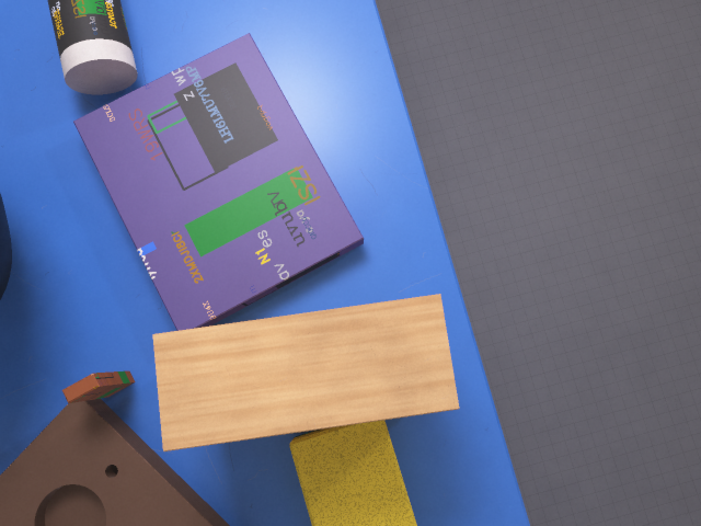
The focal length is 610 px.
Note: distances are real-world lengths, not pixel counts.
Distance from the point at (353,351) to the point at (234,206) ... 161 millimeters
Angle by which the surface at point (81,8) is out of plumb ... 81 deg
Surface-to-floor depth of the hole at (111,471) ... 12 millimeters
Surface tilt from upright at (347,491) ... 90 deg
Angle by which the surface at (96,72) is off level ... 90 deg
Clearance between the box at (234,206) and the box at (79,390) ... 46 millimeters
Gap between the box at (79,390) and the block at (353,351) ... 53 millimeters
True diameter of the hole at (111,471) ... 8 millimeters
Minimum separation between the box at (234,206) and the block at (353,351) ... 8 millimeters
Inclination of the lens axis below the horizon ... 81 deg
